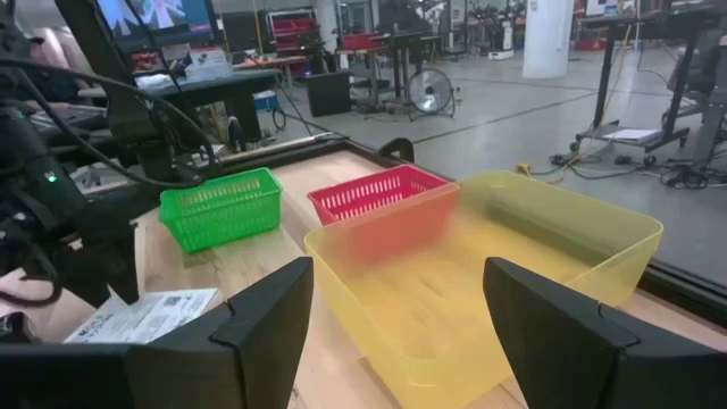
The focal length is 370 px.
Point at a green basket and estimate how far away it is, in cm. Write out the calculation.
Pixel: (223, 210)
Opposite edges: (165, 224), (280, 196)
Apparent size = √((280 − 165)² + (224 − 196)²) = 118 px
Real size ≈ 14.1 cm
Depth = focal length × real size ÷ apparent size = 370 × 14.1 ÷ 118 = 44.2 cm
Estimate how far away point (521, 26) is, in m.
4.802
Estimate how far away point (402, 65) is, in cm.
474.3
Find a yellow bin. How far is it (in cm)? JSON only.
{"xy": [404, 299], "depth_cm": 34.7}
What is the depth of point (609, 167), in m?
2.684
